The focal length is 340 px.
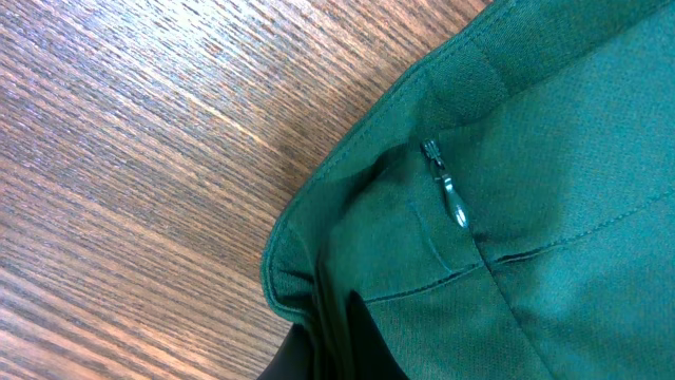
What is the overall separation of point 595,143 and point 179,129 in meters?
0.106

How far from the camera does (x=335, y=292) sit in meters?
0.092

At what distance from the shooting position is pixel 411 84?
0.081m

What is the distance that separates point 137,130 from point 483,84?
0.083 meters

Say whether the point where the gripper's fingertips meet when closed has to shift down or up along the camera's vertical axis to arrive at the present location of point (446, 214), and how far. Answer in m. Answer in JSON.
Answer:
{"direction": "up", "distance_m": 0.027}

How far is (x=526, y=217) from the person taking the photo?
0.095 m

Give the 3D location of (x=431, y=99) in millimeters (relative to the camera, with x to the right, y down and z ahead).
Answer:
(23, -22, 83)

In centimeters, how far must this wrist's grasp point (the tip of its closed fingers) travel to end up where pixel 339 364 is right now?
2.2

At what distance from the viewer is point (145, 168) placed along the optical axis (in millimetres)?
82

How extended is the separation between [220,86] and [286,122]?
0.67 inches

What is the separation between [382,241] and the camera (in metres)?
0.094

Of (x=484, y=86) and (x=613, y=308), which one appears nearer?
(x=484, y=86)

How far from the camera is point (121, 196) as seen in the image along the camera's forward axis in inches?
3.30

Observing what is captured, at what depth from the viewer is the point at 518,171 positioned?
0.295 feet

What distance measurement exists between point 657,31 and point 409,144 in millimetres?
66

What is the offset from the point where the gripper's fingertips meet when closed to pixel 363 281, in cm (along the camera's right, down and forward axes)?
(0.8, -0.8, 0.1)

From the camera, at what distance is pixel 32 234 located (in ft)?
0.278

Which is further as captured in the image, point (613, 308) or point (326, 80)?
point (613, 308)

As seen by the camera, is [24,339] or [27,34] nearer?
[27,34]

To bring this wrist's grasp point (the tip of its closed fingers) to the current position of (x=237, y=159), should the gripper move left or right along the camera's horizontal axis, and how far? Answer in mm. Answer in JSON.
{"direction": "left", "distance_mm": 24}

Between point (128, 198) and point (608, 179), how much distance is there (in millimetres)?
128

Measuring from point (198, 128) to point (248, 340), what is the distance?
2.45 inches

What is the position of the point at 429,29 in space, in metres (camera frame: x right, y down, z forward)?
(0.021, -0.038, 0.079)

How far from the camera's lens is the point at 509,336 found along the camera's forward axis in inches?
4.29

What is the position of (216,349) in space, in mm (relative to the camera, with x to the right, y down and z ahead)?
(-36, 47, 100)
